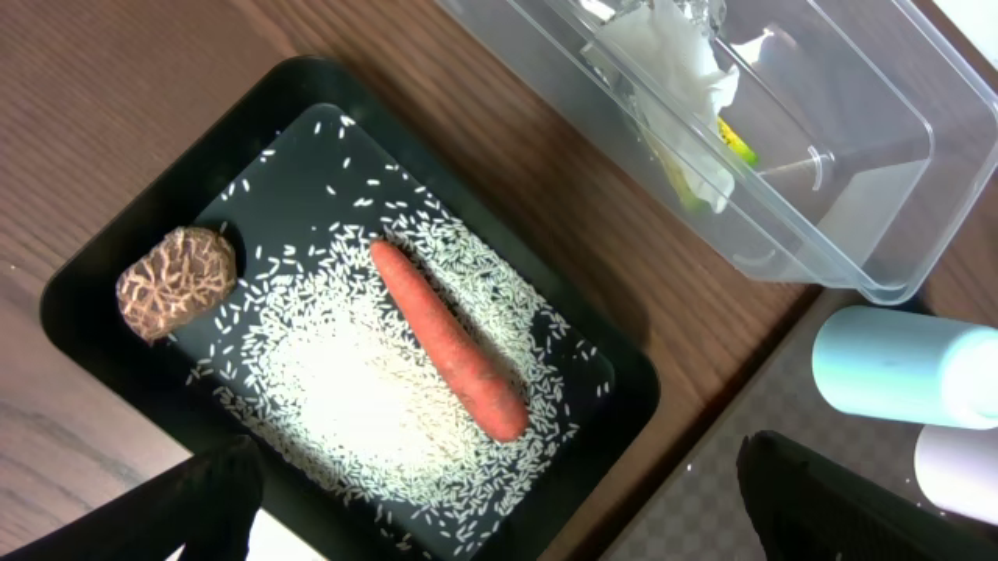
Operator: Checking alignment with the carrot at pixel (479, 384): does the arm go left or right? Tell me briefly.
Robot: I'd say left.
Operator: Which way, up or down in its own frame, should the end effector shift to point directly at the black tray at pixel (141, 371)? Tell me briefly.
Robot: Go down.
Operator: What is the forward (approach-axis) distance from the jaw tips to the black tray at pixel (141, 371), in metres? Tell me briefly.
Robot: 0.145 m in the pointing direction.
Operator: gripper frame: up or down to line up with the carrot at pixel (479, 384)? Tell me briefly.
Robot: It's down in the gripper's frame.
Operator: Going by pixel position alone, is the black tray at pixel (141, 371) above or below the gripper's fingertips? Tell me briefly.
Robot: The black tray at pixel (141, 371) appears above the gripper's fingertips in the image.
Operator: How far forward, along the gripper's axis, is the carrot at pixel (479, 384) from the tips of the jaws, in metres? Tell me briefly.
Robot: 0.153 m from the fingertips.
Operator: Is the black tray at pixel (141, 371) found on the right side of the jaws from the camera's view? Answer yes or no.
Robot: No
